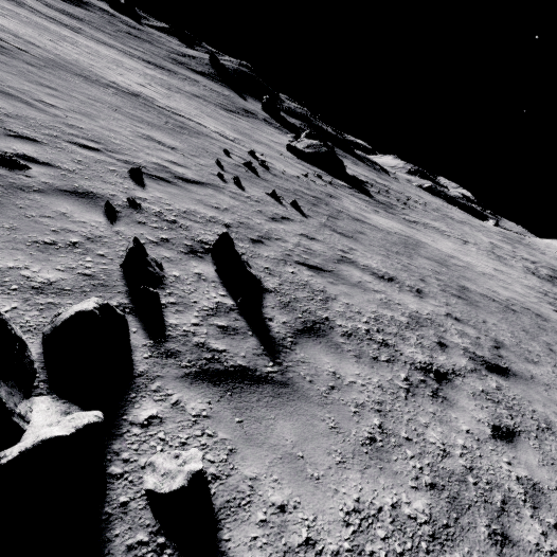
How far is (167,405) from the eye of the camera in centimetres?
276

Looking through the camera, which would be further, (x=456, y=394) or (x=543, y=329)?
(x=543, y=329)

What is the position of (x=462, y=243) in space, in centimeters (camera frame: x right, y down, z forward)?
(1396, -272, 2535)

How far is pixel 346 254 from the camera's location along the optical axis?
899 cm

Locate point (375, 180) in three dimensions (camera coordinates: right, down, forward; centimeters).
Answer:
(1288, -1302, 4466)

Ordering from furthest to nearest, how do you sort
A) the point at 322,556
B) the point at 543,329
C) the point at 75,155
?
the point at 543,329, the point at 75,155, the point at 322,556

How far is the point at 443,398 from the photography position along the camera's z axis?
15.4ft

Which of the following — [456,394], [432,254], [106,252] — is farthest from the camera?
[432,254]

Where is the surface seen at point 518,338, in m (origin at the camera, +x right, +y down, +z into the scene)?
(6.64, 1.65, 9.16)

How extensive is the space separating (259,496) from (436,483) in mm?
1928

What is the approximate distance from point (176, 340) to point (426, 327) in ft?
17.4

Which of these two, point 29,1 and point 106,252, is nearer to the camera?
point 106,252

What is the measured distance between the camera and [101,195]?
5.60 m

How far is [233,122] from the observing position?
3196cm

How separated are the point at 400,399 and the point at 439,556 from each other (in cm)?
177

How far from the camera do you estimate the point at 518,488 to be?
3698 mm

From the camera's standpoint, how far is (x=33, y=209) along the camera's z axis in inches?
173

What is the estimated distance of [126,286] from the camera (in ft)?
12.6

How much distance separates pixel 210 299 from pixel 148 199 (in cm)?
302

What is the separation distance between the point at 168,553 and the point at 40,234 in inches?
143

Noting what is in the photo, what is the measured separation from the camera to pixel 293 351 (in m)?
4.16

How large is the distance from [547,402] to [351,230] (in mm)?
7425
